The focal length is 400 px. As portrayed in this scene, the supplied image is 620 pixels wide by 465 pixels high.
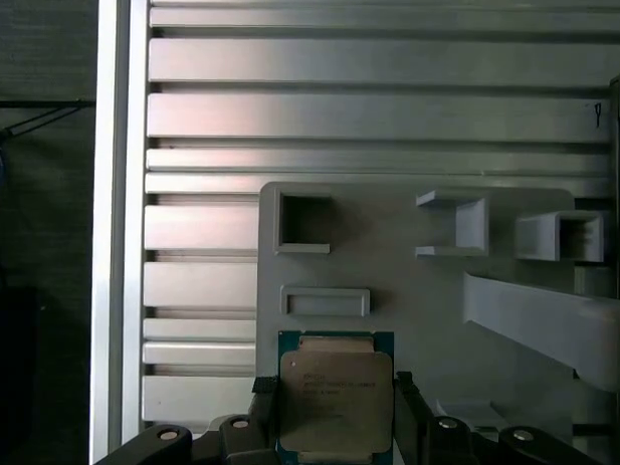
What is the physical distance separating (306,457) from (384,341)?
53 millimetres

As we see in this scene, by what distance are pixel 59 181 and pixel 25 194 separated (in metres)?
0.11

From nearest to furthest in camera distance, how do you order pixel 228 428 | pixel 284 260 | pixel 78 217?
pixel 228 428 < pixel 284 260 < pixel 78 217

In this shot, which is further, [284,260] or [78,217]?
[78,217]

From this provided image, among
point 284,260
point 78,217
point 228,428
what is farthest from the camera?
point 78,217

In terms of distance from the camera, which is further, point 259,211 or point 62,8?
point 62,8

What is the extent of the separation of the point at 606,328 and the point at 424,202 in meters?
0.14

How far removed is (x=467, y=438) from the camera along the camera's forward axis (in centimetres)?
10.1

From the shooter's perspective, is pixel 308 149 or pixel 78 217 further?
pixel 78 217

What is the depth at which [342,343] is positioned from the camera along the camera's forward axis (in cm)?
16.0

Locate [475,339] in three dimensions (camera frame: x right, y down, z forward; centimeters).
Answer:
(11.3, 7.3, 27.0)

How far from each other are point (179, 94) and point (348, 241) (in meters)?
0.16

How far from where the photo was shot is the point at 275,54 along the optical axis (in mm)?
283

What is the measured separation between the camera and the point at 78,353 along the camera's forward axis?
1.12m

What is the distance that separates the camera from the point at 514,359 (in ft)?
0.88

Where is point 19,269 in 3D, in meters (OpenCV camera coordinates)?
(-0.833, 0.107, 1.134)

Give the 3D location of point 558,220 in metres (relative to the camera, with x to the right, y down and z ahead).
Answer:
(0.147, -0.007, 0.233)

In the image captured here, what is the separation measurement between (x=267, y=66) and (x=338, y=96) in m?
0.05

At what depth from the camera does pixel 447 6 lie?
11.17 inches

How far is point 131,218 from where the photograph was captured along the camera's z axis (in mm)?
281

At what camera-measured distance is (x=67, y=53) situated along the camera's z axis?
1.17 metres

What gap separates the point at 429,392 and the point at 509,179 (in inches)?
6.22

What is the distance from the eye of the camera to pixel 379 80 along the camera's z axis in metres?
0.28
